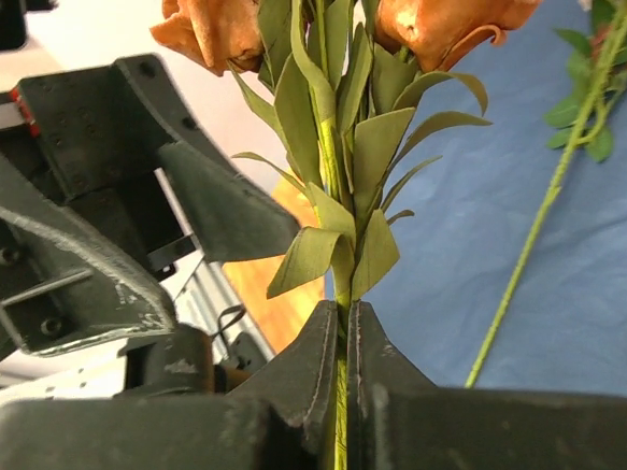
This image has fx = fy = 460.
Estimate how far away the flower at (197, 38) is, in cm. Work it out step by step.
True size ≈ 3.2 cm
Edges: (154, 38), (260, 38)
Apparent size = 260 - 154 = 106 px
Depth = focal length × true size / apparent size = 460 × 3.2 / 106 = 13.9 cm
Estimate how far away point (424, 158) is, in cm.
46.5
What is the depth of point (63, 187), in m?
0.19
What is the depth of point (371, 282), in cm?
13.3
